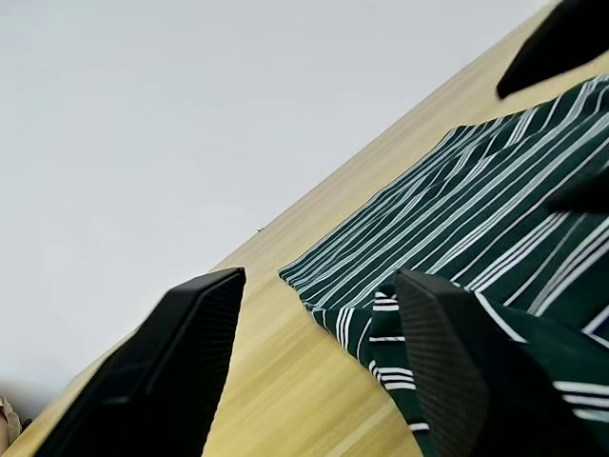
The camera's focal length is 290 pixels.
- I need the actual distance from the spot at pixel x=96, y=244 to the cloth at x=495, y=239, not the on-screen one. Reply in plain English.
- A straight line from the spot at pixel x=96, y=244 to the cloth at x=495, y=239 would be 763 mm long.
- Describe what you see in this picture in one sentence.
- A dark green fabric with white stripes lies rumpled on a light wooden surface in front of a plain pale wall, with black gripper fingers at the edges of the view.
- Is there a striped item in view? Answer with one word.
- Yes
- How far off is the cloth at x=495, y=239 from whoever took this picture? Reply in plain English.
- The depth of the cloth at x=495, y=239 is 189 mm.
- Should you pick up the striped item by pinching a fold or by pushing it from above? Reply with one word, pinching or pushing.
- Pinching
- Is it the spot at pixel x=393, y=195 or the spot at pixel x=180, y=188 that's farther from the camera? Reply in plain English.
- Between the spot at pixel x=393, y=195 and the spot at pixel x=180, y=188, the object deeper in the scene is the spot at pixel x=180, y=188.
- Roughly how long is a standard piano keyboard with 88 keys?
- A standard 88-key piano keyboard is about 1.2 metres long.
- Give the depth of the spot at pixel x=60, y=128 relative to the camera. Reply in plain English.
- The z-distance from the camera to the spot at pixel x=60, y=128 is 581 mm.
